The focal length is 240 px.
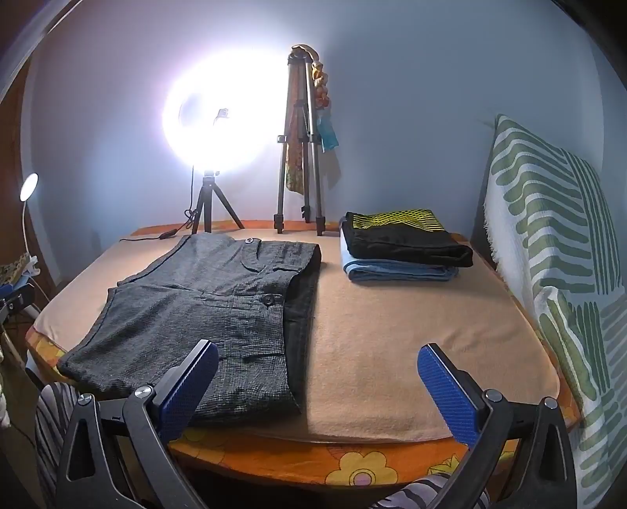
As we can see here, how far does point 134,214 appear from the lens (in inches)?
29.25

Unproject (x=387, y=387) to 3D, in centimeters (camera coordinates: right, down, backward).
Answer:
(8.4, 13.8, -25.1)

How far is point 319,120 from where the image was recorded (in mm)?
481

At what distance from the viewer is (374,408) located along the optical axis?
0.748 ft

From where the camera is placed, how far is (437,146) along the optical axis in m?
0.54

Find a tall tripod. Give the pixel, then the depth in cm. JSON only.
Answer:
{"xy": [302, 157], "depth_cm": 58.3}

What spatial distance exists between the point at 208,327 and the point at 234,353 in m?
0.06

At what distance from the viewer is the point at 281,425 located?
0.692 ft

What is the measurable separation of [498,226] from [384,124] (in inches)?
15.58

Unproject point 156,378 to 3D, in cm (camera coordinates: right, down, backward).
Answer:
(-19.0, 12.9, -21.9)

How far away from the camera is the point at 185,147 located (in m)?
0.49

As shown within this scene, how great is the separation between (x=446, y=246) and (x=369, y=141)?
0.35m

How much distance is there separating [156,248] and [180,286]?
0.31m

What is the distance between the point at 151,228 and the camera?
0.73m

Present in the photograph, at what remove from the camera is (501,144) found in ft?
1.42

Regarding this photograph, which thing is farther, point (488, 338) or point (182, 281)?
point (182, 281)

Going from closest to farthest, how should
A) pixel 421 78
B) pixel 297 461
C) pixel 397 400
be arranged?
pixel 297 461
pixel 397 400
pixel 421 78

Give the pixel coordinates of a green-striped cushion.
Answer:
[557,255]

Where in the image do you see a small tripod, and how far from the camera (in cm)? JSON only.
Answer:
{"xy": [212, 184], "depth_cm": 53.7}
